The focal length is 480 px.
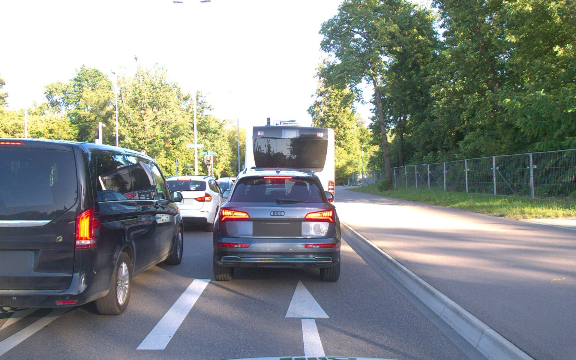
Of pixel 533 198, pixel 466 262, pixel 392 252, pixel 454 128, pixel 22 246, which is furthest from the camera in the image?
pixel 454 128

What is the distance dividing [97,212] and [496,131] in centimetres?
2624

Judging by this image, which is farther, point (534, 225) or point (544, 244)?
point (534, 225)

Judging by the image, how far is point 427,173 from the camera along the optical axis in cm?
3909

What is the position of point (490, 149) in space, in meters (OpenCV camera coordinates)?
(10.27, -1.34, 25.09)

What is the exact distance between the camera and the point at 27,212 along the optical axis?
4385 millimetres

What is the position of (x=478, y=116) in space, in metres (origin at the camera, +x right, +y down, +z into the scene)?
(10.85, -3.37, 28.27)

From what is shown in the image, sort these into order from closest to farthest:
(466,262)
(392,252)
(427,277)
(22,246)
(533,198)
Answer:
1. (22,246)
2. (427,277)
3. (466,262)
4. (392,252)
5. (533,198)

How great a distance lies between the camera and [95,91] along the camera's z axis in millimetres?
79278

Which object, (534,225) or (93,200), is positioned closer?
(93,200)

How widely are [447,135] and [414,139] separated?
8.15 metres

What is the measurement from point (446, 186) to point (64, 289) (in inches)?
1128

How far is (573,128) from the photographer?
18.5 meters

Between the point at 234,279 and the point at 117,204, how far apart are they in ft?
8.28

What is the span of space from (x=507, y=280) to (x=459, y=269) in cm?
86

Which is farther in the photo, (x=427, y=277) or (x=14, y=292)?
(x=427, y=277)

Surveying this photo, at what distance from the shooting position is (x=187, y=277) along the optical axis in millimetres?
7452

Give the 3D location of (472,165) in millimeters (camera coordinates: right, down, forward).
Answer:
(10127, -608, 27317)

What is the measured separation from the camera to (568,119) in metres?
19.1

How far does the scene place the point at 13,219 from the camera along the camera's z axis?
439cm

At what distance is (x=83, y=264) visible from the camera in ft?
14.8

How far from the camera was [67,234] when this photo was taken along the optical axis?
444cm

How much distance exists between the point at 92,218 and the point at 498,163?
936 inches
